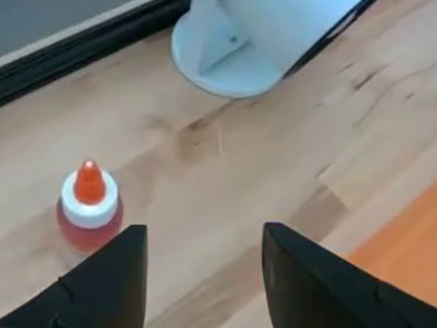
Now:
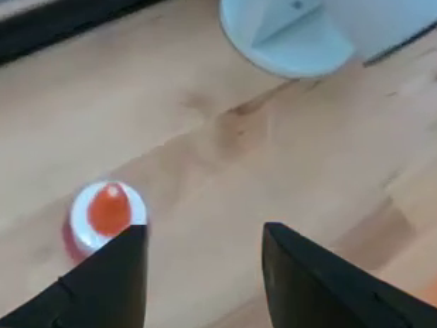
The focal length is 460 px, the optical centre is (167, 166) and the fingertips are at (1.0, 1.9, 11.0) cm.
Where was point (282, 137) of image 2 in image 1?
[231, 145]
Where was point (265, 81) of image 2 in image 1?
[212, 101]
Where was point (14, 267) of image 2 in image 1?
[17, 265]
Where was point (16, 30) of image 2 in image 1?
[6, 78]
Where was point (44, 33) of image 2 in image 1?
[29, 79]
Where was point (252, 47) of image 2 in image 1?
[199, 75]
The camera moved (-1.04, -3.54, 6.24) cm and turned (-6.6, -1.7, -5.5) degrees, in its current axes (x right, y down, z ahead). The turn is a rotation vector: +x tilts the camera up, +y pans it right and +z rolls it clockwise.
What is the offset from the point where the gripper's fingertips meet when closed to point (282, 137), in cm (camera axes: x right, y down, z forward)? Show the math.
Match in image 1: (231, 145)
Lens distortion: small
With the camera's turn undone = (231, 145) rotated by (6.6, 1.7, 5.5) degrees = (250, 98)
Disparity in y = 98 − 137 = -39 px
Pixels from centre = 98 − 166 = -68 px
Depth = (focal length × move down − pixels from centre × move ahead) ÷ disparity = (460 × (-3.54) − (-68) × 6.24) ÷ (-39) = (-1628.4 − (-424.32)) ÷ (-39) = -1204.08 ÷ (-39) = 30.9 cm
Right of the camera = (x − centre x) × depth ÷ focal length = (282 − 167) × 30.9 ÷ 460 = 7.7 cm
Down from the camera = (y − centre y) × depth ÷ focal length = (137 − 166) × 30.9 ÷ 460 = -1.9 cm
From the fingertips = (right, down, depth) − fingertips = (7.7, -1.9, 30.9) − (1.0, 1.9, 11.0) = (6.7, -3.8, 19.9) cm
Would the fingertips close on that exact spot? no
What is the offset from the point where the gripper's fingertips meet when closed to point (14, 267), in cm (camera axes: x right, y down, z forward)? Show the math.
Match in image 1: (17, 265)
Lens distortion: small
With the camera's turn undone = (17, 265) rotated by (6.6, 1.7, 5.5) degrees = (28, 196)
Disparity in y = 196 − 267 = -71 px
Pixels from centre = 196 − 166 = 30 px
Depth = (focal length × move down − pixels from centre × move ahead) ÷ disparity = (460 × (-3.54) − 30 × 6.24) ÷ (-71) = (-1628.4 − 187.2) ÷ (-71) = -1815.6 ÷ (-71) = 25.6 cm
Right of the camera = (x − centre x) × depth ÷ focal length = (14 − 167) × 25.6 ÷ 460 = -8.5 cm
Down from the camera = (y − centre y) × depth ÷ focal length = (267 − 166) × 25.6 ÷ 460 = 5.6 cm
From the fingertips = (right, down, depth) − fingertips = (-8.5, 5.6, 25.6) − (1.0, 1.9, 11.0) = (-9.5, 3.7, 14.6) cm
Would the fingertips close on that exact spot? no
